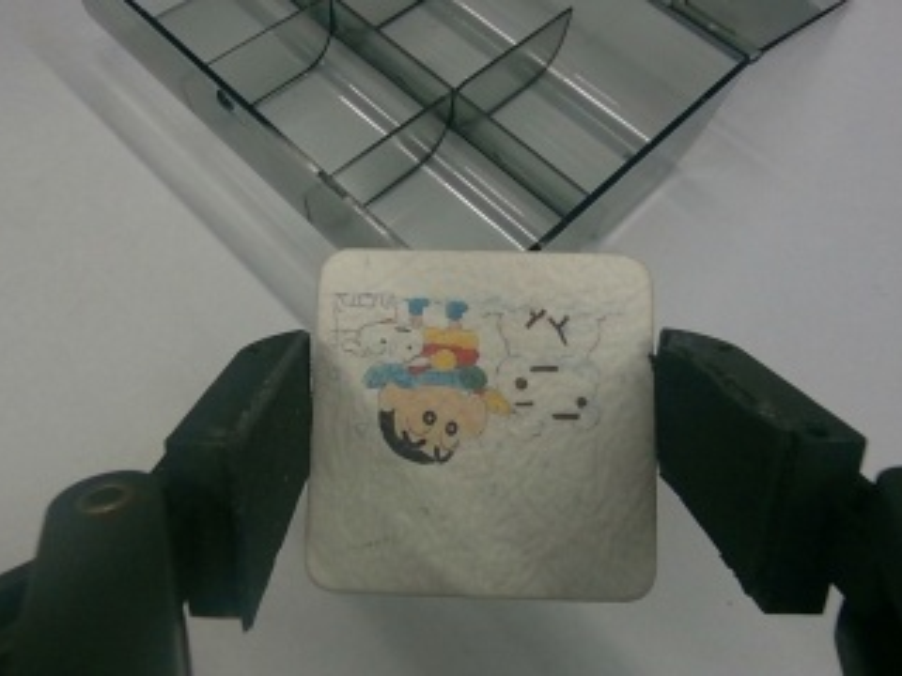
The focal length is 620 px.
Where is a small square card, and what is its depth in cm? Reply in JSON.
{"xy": [483, 440], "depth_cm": 9.3}
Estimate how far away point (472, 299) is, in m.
0.098
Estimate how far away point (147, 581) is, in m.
0.053
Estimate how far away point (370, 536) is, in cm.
9.2
